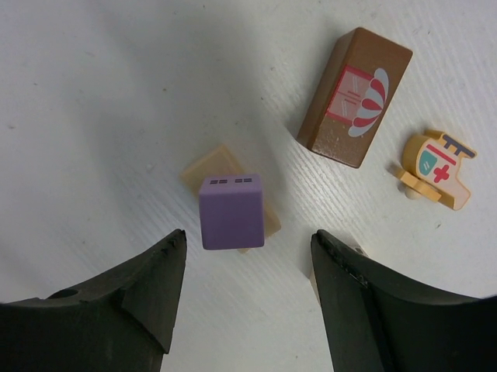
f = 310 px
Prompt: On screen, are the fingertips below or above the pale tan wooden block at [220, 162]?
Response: The fingertips appear below the pale tan wooden block at [220, 162] in the 2D image.

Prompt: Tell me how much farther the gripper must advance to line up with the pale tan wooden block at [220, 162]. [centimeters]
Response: About 3.9 cm along the axis.

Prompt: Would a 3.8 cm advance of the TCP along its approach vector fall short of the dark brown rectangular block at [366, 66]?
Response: Yes.

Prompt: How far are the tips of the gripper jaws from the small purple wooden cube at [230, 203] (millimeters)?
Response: Estimated at 19 mm.

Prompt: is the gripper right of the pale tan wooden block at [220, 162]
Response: Yes.

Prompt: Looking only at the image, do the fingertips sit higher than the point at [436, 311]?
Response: Yes.

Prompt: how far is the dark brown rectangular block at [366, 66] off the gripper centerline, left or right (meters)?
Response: 0.055 m to the right.

